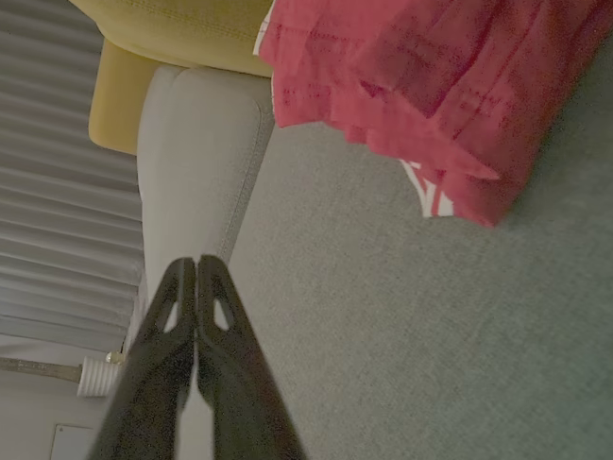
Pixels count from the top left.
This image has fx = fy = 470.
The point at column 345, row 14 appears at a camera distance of 18.9 cm.
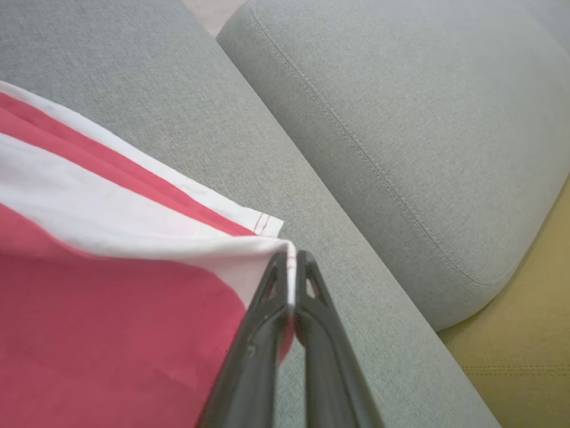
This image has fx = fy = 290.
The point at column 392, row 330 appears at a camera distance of 22.6 cm.
